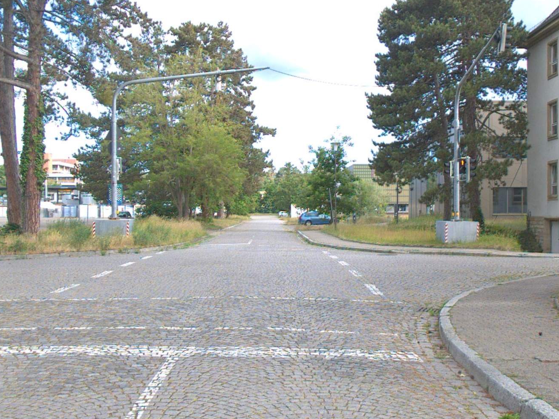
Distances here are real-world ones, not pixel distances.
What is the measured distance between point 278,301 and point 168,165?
54.3 meters

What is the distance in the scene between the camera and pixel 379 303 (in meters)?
11.9

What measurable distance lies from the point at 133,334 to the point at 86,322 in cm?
123

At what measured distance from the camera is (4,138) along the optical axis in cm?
2799

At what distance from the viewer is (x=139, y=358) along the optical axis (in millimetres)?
7276

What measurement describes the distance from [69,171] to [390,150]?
1348 inches

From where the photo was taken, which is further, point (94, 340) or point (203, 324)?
point (203, 324)

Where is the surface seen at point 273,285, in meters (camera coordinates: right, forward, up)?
(-0.11, 13.80, -1.46)

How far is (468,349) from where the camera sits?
7474 millimetres

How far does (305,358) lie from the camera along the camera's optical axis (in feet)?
24.3

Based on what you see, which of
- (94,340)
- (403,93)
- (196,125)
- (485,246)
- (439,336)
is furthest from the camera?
(196,125)

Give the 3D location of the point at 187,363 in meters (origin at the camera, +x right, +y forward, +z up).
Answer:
(-0.97, 7.27, -1.55)

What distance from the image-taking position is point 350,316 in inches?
405

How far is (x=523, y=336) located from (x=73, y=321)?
6.02 m

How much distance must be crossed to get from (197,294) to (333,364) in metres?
5.67

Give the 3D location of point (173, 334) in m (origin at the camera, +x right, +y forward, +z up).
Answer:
(-1.36, 8.79, -1.51)

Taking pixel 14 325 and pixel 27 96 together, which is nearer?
pixel 14 325

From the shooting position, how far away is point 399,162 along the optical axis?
45.9 m

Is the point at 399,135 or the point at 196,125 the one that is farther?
the point at 196,125

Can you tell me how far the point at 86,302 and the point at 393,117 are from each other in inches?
1341

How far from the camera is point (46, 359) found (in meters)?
7.31

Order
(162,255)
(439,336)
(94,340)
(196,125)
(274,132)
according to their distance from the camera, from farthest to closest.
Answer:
(274,132) > (196,125) > (162,255) > (439,336) > (94,340)

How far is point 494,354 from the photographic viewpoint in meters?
7.10
